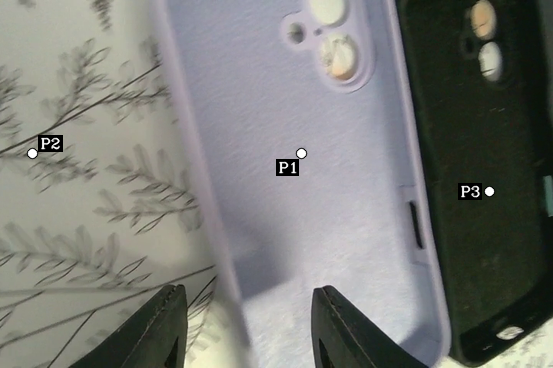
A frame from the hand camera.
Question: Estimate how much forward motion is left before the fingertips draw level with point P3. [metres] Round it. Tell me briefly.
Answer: 0.06 m from the fingertips.

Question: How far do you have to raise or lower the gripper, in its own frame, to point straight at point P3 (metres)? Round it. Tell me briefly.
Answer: I'd say 0.01 m up.

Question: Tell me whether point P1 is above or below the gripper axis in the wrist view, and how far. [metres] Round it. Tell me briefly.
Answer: Moving 0.03 m up aligns it.

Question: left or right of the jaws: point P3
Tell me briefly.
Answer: For point P3, it's right.

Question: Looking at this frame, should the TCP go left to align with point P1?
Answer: no

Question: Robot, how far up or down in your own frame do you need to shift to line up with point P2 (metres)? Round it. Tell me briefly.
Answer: Go 0.04 m up.

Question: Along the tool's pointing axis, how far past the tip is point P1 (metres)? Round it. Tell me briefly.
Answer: 0.03 m from the fingertips.

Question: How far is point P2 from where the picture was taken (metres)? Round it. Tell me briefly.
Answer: 0.08 m.

